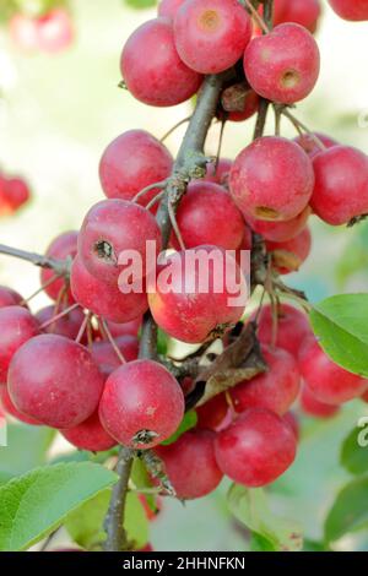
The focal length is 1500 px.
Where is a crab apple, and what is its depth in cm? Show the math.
Location: (198, 293)
Edges: (158, 325), (236, 264)
Span in pixels = sqrt((236 - 158)^2 + (325 - 264)^2) = 99 px
Real span ≈ 3.1 cm
Distance from the camera = focal length * real span / span in pixels = 1500 * 3.1 / 99 = 47.0 cm
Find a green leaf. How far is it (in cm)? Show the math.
Location: (264, 519)
Edges: (230, 489), (299, 549)
Span in pixels = sqrt((299 - 230)^2 + (549 - 489)^2) = 91 px
Real span ≈ 3.5 cm
Distance from the camera = focal length * real span / span in pixels = 1500 * 3.5 / 91 = 57.7 cm
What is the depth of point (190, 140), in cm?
51.5
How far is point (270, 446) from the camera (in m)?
0.527
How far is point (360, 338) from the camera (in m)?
0.517
